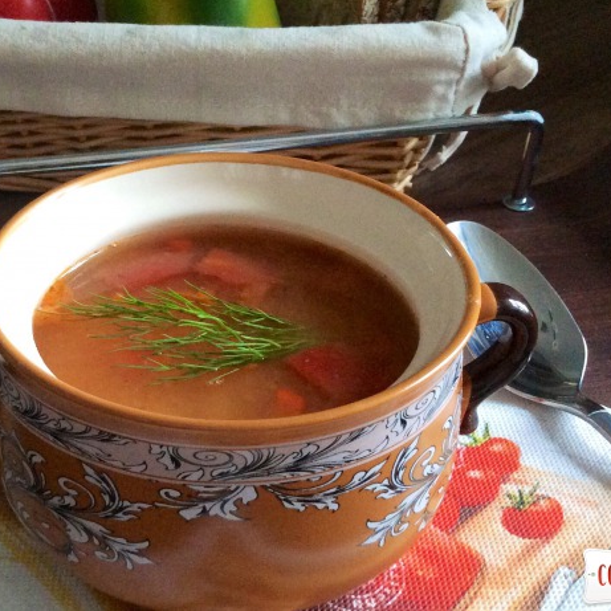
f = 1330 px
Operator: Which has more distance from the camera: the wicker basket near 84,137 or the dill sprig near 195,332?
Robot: wicker basket
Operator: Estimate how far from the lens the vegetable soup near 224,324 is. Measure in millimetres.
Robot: 332
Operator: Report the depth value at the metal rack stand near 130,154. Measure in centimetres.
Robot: 48.6
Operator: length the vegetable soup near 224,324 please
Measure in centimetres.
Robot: 9.7
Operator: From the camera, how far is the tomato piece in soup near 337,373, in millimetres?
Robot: 324
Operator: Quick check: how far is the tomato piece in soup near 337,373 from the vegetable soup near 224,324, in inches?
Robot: 1.2
